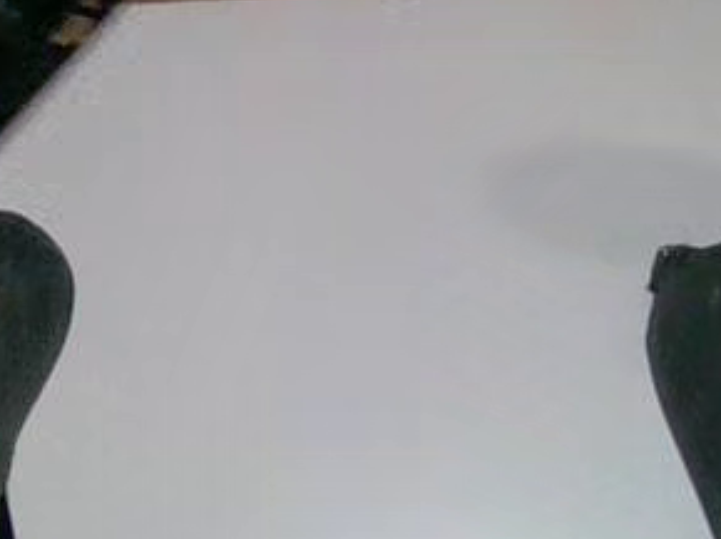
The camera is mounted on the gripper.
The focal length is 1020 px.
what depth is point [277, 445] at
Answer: 33 cm.
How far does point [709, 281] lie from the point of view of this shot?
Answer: 9 cm.
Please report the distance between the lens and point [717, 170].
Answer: 46 cm.
